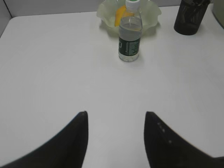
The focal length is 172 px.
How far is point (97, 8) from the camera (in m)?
0.671
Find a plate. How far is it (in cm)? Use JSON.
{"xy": [150, 14], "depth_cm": 59.6}
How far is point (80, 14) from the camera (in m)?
0.662
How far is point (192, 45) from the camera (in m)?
0.535
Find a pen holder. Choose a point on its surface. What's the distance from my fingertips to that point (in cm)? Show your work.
Where the fingertips would meet: pixel (115, 123), depth: about 12.0 cm
Pen holder: pixel (189, 17), depth: about 53.2 cm
Forward = object depth - fingertip depth = 53.2 - 12.0 = 41.2 cm
Right of the fingertips: about 23.4 cm
Down from the fingertips: about -21.5 cm
Total distance = sqrt(forward^2 + right^2 + down^2) = sqrt(41.2^2 + 23.4^2 + (-21.5)^2) = 52.0 cm
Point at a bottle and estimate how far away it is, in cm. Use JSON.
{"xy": [130, 34], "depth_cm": 42.6}
